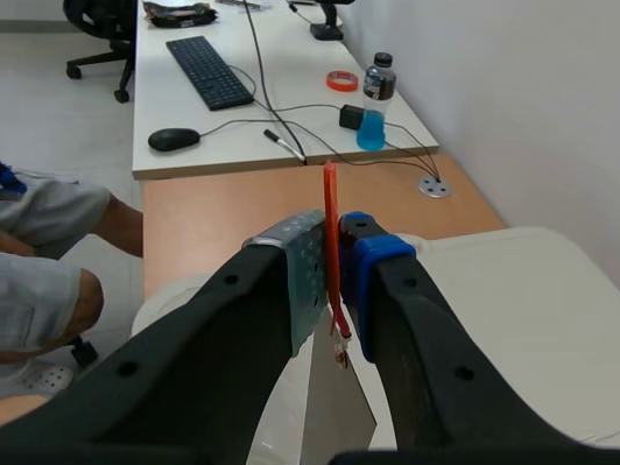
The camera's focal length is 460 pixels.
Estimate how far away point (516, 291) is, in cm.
53.2
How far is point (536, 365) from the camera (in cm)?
46.4
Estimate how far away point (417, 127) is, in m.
1.185
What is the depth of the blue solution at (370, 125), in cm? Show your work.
Real size: about 9.2 cm
Opposite edges: (370, 111), (370, 150)
Size in pixels = 150 - 111 = 39 px
Distance = focal length * real size / size in pixels = 460 * 9.2 / 39 = 108.5 cm
